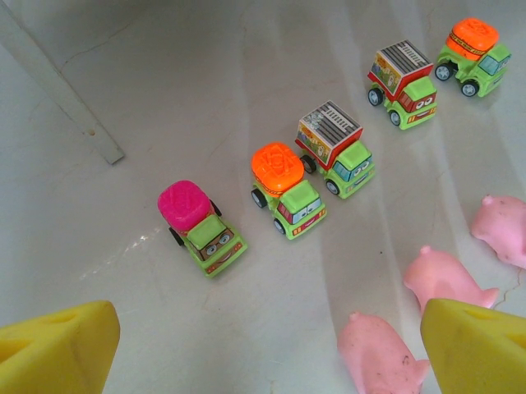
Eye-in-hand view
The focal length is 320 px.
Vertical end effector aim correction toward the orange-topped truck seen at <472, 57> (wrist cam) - up
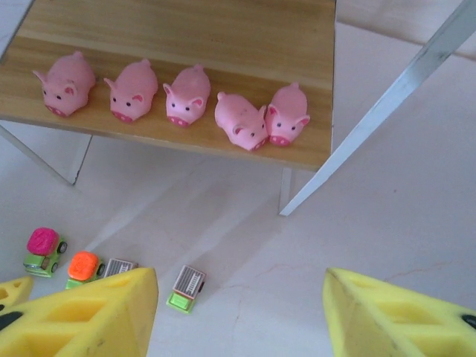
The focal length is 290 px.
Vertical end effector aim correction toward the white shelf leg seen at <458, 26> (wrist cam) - up
